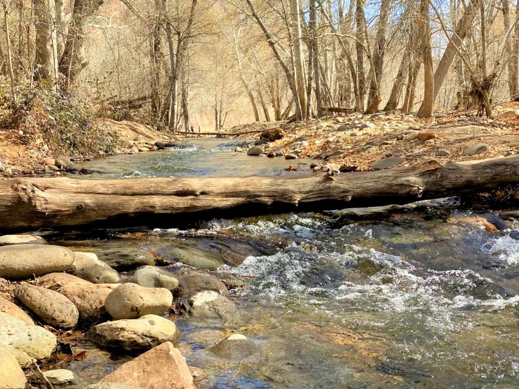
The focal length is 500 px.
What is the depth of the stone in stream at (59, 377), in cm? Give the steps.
Endpoints: (44, 377), (74, 374)
Actual size ≈ 17.0 cm
Size in pixels = √((74 - 44)² + (377 - 374)²) = 30 px
Depth = focal length · actual size / size in pixels = 500 · 17.0 / 30 = 283.3 cm
